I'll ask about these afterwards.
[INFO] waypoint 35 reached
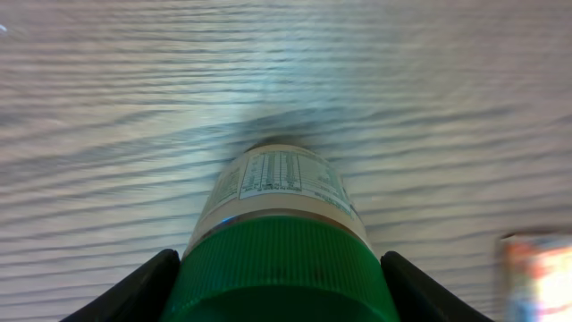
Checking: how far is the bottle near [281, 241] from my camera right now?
Roughly 6.9 cm.
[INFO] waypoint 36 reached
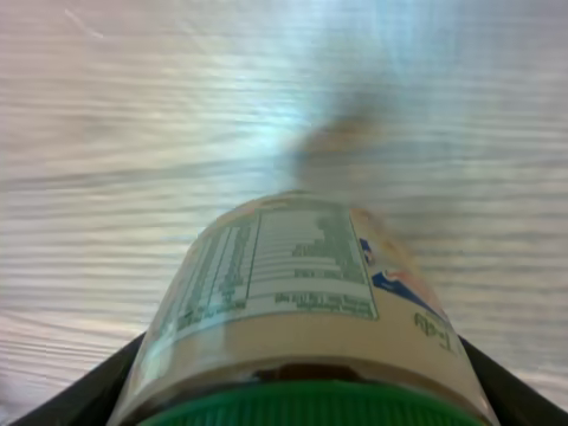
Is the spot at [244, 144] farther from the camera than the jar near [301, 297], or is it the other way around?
The spot at [244, 144].
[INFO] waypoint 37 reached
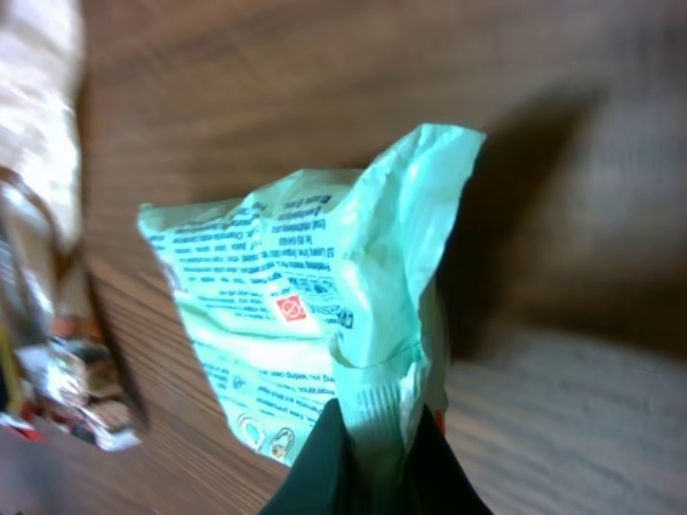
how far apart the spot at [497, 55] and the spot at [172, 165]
Roughly 12.3 cm.
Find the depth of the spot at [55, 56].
Roughly 18.4 cm.
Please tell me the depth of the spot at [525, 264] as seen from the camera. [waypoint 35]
Roughly 14.5 cm.
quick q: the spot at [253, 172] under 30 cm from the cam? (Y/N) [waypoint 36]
Y.
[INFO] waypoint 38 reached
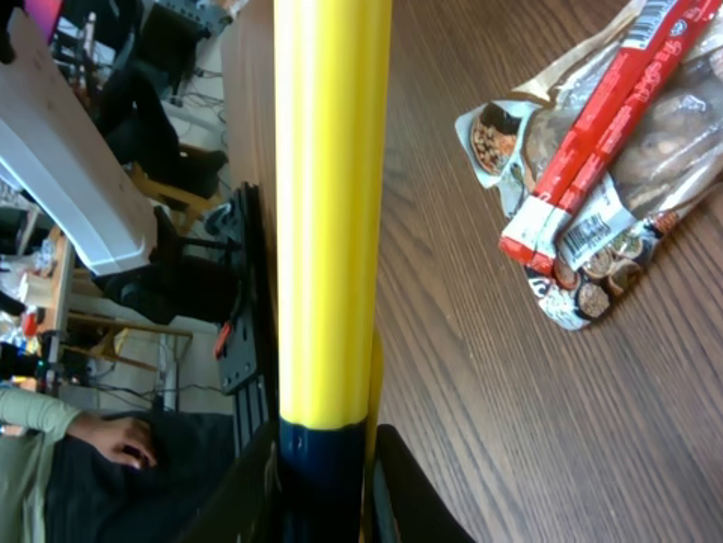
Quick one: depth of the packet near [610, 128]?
Roughly 24.1 cm.
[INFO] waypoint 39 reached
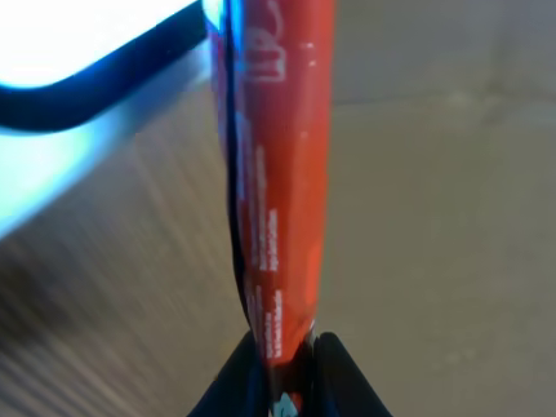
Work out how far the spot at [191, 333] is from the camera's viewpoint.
Roughly 19.3 cm.
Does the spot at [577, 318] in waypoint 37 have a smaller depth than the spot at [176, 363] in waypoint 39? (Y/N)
Y.
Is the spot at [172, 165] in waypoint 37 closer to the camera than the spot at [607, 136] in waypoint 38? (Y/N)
Y.
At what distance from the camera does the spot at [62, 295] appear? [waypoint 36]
Roughly 24.1 cm.
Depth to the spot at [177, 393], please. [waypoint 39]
Roughly 18.6 cm.
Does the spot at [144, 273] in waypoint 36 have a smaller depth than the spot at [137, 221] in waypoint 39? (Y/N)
N.
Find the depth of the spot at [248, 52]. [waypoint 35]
Roughly 15.0 cm.
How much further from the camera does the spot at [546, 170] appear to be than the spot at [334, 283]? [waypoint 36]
Roughly 10.3 cm.
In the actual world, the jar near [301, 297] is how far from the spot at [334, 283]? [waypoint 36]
Roughly 0.7 cm.
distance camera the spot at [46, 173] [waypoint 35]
Roughly 15.3 cm.
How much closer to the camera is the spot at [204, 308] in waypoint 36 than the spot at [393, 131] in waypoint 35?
8.5 cm.
